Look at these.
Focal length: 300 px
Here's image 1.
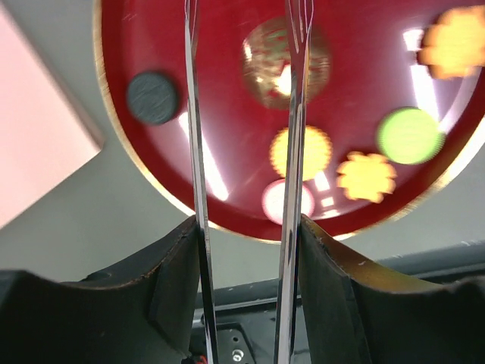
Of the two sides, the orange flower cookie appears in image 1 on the right.
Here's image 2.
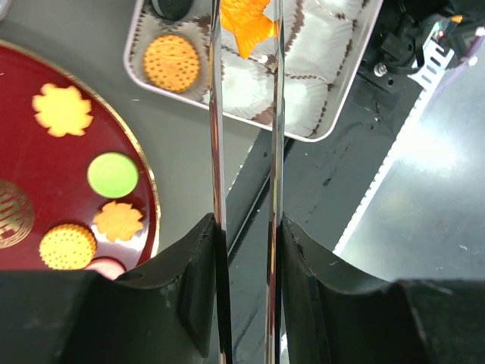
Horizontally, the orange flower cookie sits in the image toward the left.
